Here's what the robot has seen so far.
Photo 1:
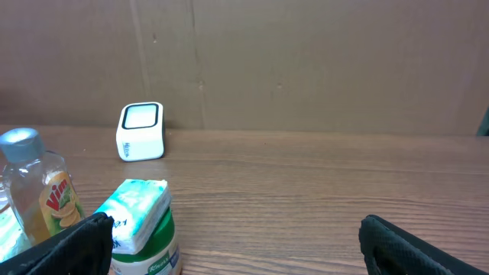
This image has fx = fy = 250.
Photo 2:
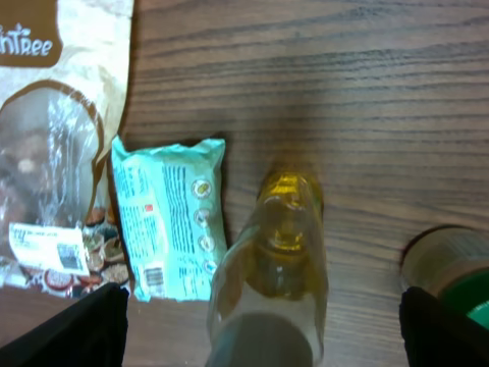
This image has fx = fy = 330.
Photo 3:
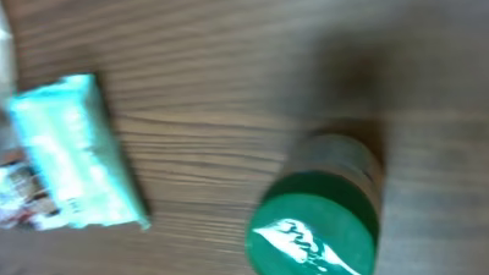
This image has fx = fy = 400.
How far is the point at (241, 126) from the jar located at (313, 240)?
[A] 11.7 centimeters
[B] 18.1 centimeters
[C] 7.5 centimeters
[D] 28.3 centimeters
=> A
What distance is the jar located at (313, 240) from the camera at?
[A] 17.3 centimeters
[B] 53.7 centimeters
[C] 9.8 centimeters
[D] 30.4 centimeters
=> A
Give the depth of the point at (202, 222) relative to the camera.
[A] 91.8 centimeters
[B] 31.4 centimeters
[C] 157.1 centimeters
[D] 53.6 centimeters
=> B
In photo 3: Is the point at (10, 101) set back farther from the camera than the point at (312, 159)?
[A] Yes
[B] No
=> A
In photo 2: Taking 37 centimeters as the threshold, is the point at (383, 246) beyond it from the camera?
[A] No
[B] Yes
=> A
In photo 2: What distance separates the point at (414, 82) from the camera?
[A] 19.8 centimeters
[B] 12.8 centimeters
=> A
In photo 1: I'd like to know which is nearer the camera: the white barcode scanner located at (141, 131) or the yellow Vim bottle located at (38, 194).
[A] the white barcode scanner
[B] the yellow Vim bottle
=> B
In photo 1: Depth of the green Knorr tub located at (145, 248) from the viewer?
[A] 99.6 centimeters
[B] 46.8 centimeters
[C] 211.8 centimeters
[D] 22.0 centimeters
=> D
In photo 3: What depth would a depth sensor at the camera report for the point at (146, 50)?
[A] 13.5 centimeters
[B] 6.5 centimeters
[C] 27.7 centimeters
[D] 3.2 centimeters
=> C
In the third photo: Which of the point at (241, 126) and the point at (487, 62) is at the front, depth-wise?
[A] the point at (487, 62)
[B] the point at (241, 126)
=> A
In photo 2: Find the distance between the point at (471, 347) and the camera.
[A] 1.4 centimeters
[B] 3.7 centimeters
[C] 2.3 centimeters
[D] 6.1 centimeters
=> D
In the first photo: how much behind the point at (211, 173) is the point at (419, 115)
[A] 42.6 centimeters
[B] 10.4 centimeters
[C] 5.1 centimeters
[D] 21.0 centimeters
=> B
